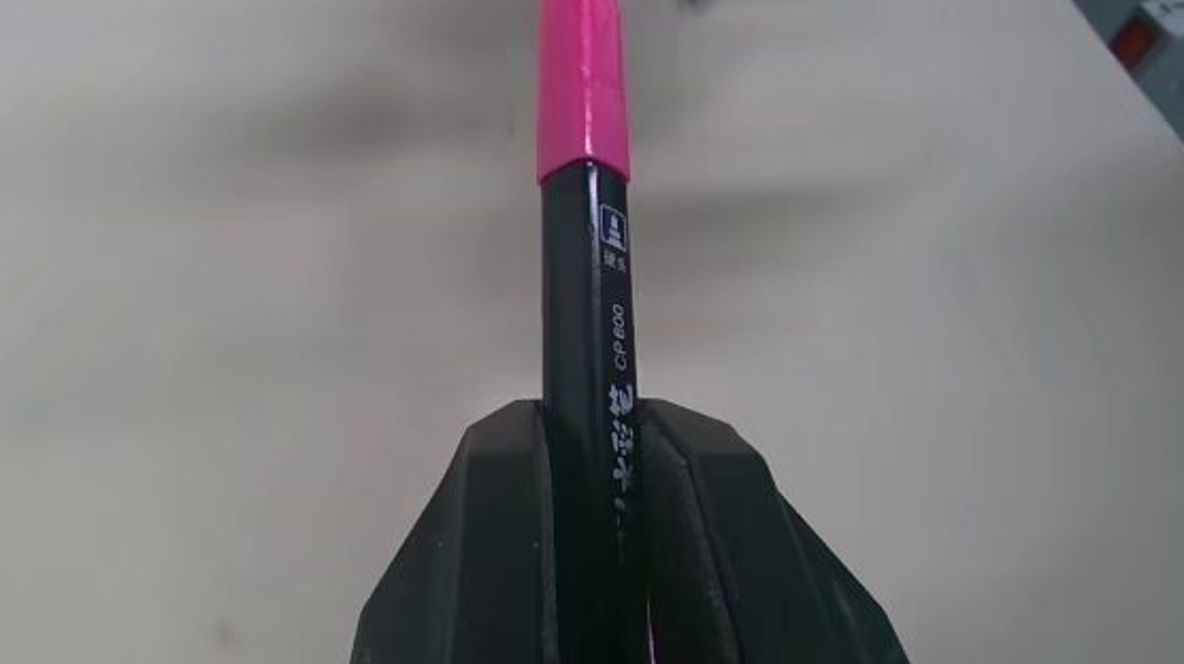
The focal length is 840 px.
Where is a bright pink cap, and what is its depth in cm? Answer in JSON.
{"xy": [580, 115], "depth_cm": 10.7}
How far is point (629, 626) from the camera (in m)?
0.081
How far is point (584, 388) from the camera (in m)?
0.092
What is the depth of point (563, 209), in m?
0.103
